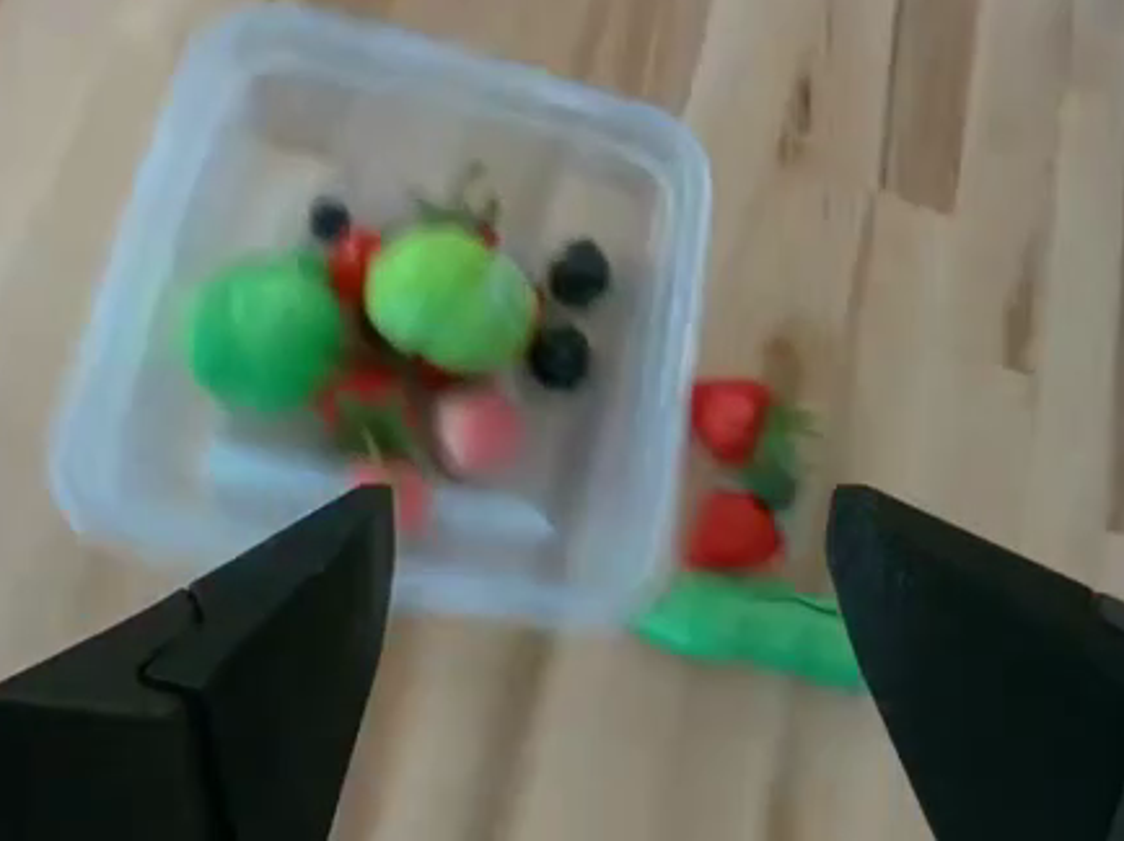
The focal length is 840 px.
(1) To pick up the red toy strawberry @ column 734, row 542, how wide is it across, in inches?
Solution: 1.2 inches
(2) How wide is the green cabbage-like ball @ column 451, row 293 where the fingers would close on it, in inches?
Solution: 2.2 inches
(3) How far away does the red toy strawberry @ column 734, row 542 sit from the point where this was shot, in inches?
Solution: 11.7 inches
